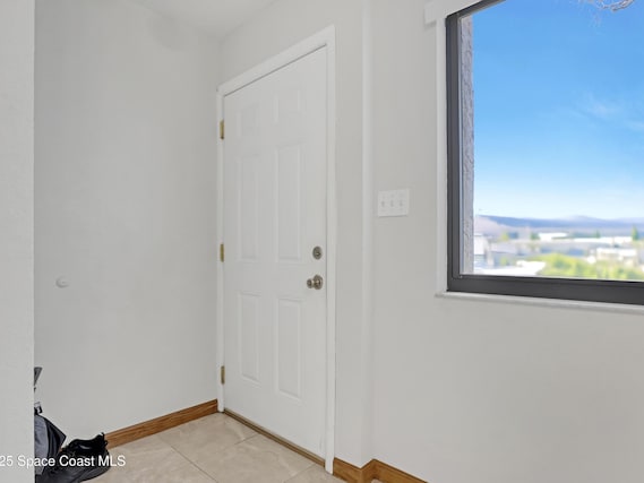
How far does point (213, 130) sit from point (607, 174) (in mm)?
2150

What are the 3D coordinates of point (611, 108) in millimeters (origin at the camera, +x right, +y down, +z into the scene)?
(927, -427, 1252)

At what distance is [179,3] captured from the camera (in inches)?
88.3

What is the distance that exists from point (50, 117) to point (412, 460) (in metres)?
2.31

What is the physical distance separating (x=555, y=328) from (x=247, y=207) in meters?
1.70

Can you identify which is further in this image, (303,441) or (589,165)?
(303,441)

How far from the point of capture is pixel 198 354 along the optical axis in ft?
8.24

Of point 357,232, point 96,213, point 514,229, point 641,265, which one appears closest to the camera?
point 641,265

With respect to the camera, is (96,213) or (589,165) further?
(96,213)

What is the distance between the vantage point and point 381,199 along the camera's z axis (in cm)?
176

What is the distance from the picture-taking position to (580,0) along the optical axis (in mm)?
1322

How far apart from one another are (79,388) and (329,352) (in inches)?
50.9

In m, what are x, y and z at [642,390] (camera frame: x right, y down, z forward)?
(0.94, 0.44, 1.15)

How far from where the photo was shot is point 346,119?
1.82 metres

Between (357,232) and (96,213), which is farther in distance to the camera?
(96,213)

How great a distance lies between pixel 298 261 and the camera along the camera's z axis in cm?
208

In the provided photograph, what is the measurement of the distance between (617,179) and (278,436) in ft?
6.38

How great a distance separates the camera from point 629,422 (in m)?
1.17

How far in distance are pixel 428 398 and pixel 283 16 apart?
203 cm

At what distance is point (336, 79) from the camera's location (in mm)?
1867

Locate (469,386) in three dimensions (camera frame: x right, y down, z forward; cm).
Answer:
(56, 55, 151)

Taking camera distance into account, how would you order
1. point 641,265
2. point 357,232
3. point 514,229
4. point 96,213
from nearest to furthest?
point 641,265 → point 514,229 → point 357,232 → point 96,213

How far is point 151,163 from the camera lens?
7.64 ft
